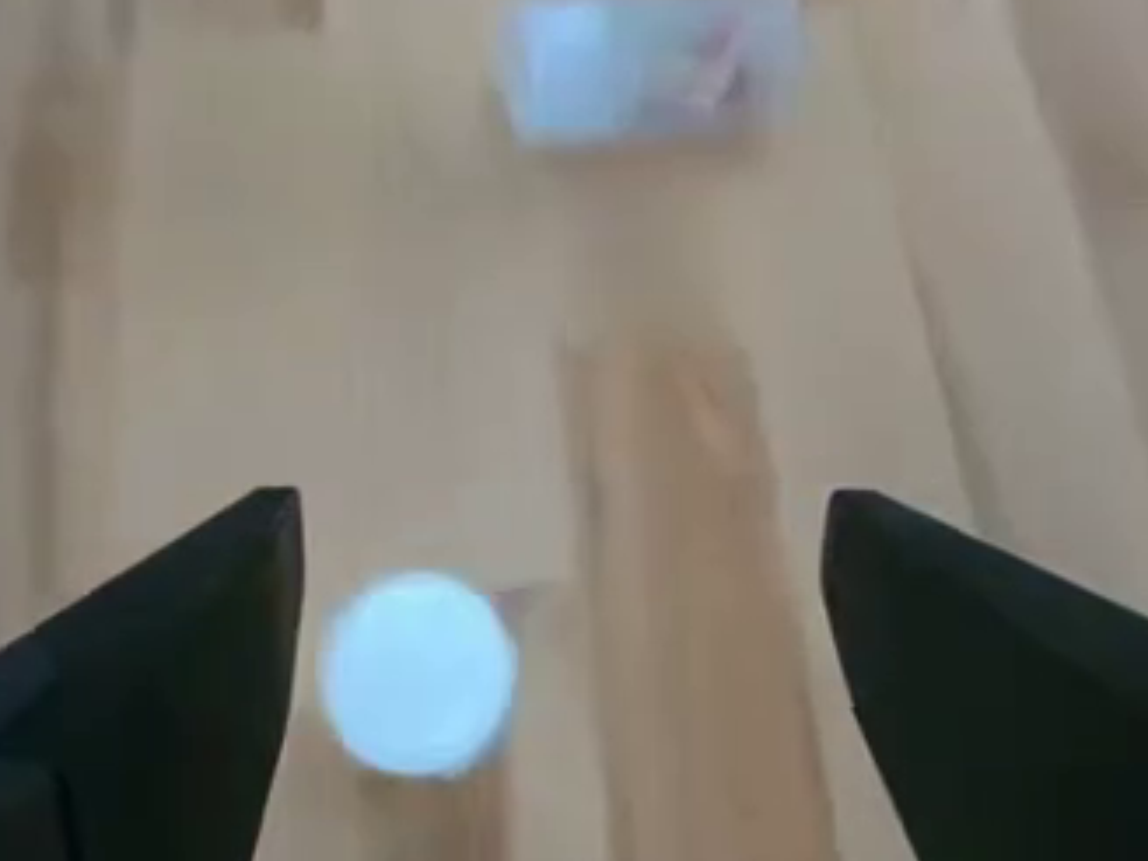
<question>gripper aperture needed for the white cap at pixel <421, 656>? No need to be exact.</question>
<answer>About 26 mm.</answer>
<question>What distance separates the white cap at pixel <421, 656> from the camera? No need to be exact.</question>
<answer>It's 151 mm away.</answer>
